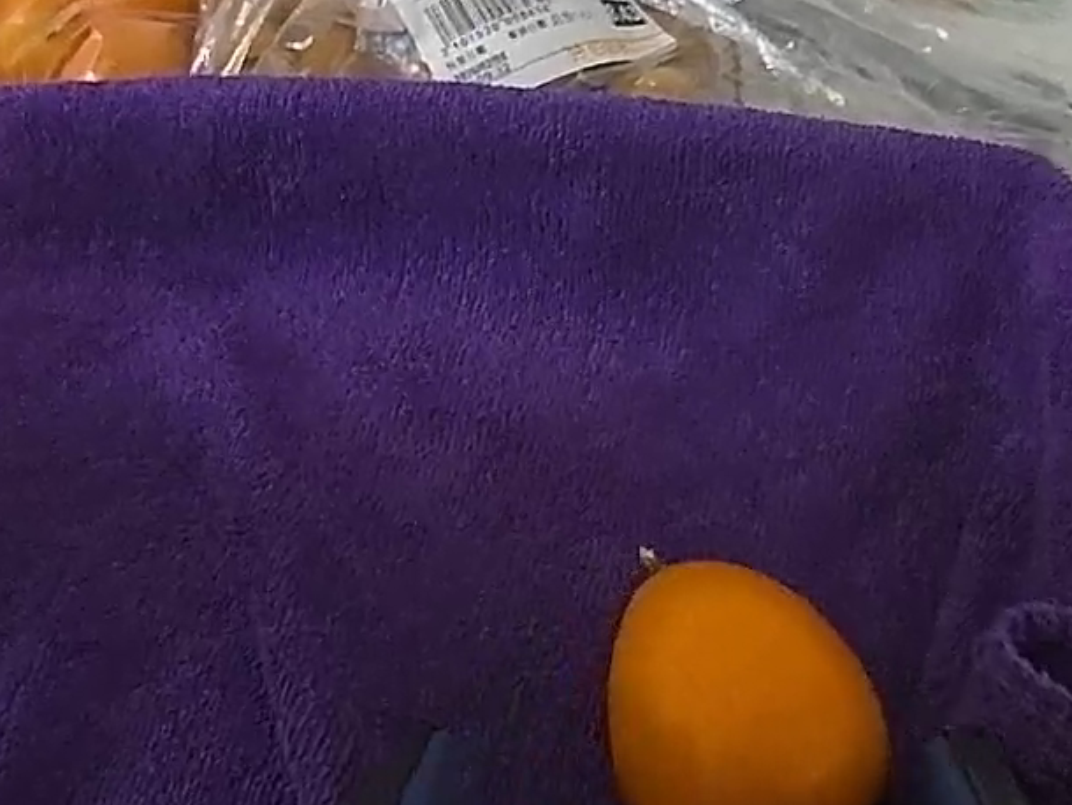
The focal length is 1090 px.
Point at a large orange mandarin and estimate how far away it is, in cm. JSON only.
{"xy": [751, 754], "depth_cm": 11.4}
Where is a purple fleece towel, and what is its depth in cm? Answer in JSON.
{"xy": [106, 461], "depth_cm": 15.9}
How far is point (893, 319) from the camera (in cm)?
17.2
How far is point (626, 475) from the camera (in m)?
0.163
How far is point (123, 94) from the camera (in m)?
0.172
